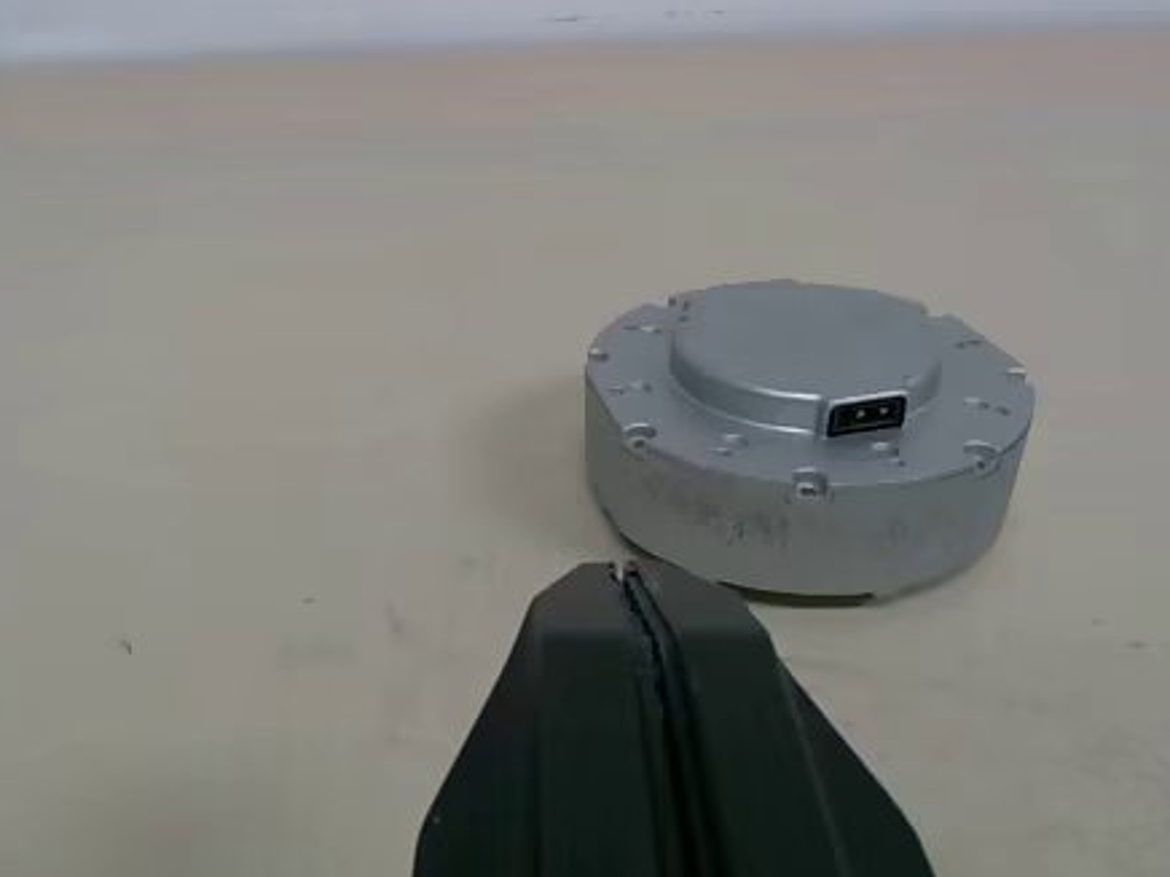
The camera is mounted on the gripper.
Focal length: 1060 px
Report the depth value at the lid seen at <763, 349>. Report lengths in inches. 8.1in
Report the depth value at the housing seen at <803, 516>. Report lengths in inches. 7.3in
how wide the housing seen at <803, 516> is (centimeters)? 8.2cm
